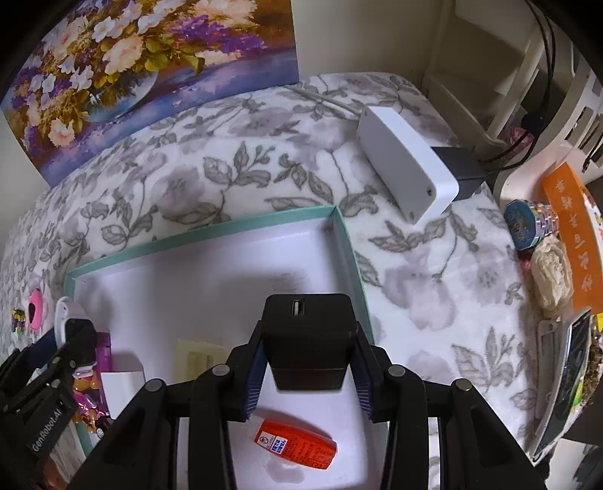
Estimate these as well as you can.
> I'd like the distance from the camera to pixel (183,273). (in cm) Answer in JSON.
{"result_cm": 17.5}
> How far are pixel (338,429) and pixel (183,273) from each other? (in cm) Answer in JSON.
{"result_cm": 17.1}
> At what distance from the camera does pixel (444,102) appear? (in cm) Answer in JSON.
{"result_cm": 27.7}
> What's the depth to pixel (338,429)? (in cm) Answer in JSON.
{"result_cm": 13.3}
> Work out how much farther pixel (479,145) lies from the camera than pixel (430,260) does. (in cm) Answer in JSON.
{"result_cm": 6.6}
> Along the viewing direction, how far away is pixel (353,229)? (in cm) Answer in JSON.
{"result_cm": 18.4}
